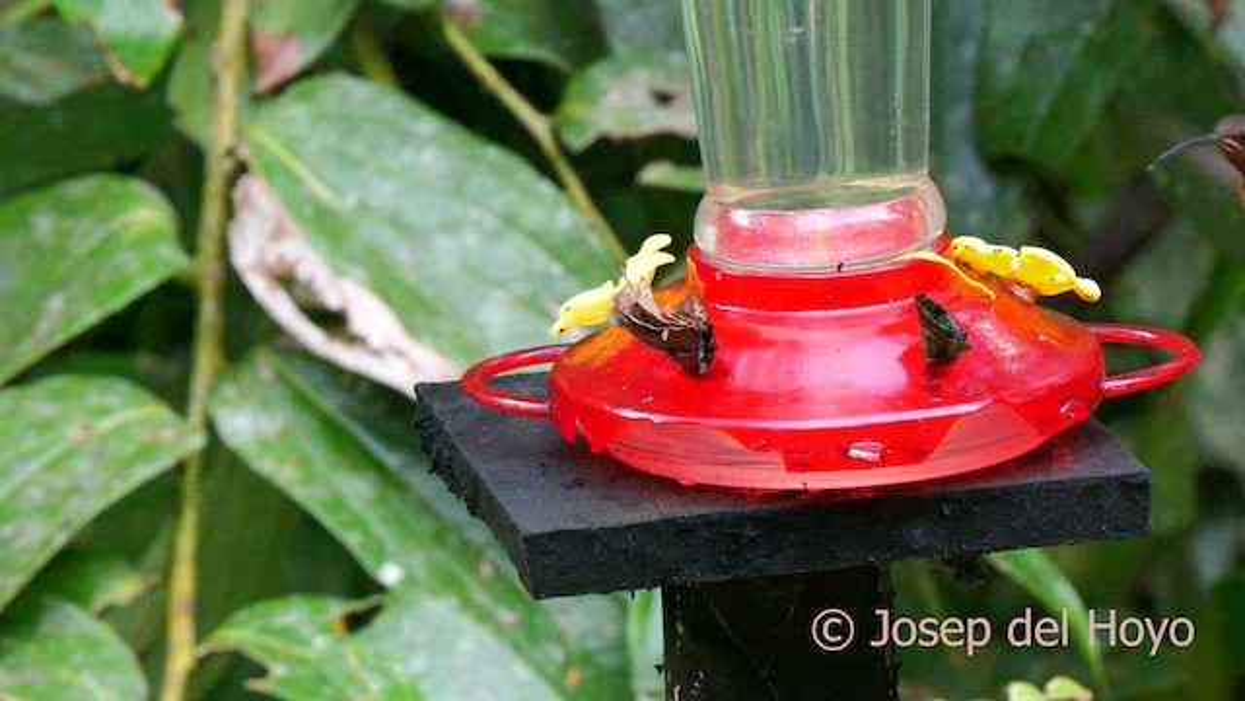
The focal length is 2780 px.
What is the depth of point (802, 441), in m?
0.685
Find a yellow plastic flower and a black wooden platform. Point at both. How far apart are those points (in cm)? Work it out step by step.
Yellow plastic flower: pixel (1014, 267), depth ~ 75.4 cm
Black wooden platform: pixel (755, 532), depth ~ 69.0 cm
Offset in the image plane ~ 10.0 cm
Depth offset = 75.4 - 69.0 = 6.4 cm
Distance = sqrt(offset in the image plane**2 + depth offset**2) = sqrt(10.0**2 + 6.4**2) = 11.9 cm
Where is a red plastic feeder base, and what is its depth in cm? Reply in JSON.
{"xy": [831, 382], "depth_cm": 70.1}
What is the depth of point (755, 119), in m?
0.780
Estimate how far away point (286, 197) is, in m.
1.083
